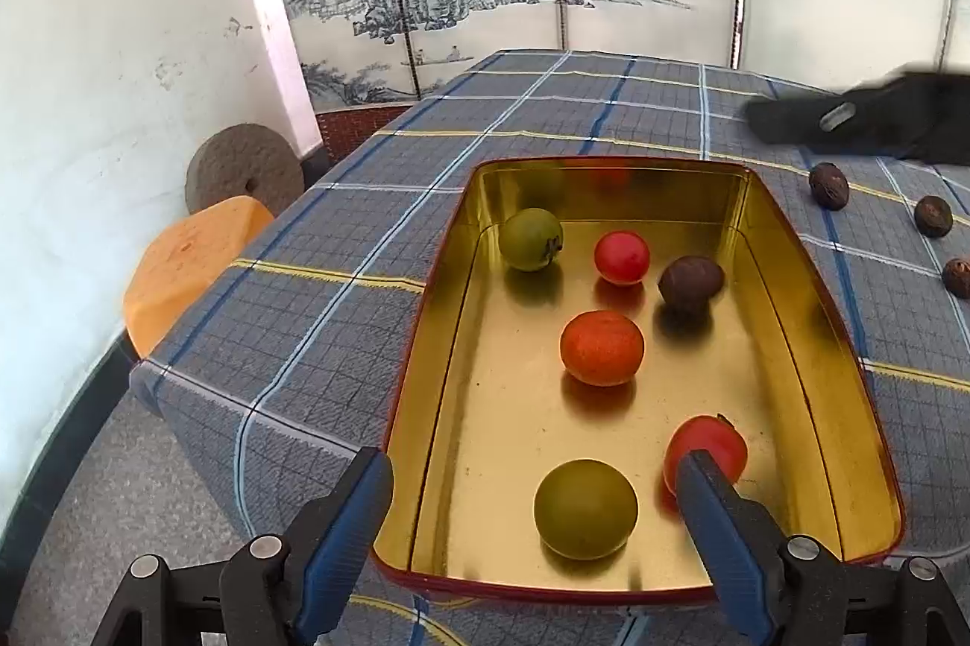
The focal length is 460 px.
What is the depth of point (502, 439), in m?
0.195
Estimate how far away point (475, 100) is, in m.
0.481
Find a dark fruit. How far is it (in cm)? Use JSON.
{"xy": [830, 188], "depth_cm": 28.6}
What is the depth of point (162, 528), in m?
0.734
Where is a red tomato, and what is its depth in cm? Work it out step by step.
Position in the image: (623, 255)
Edge pixels: (594, 258), (649, 258)
Size in the image = 649 - 594 = 55 px
Real size: about 3.0 cm
Depth = focal length * real size / size in the image = 460 * 3.0 / 55 = 25.1 cm
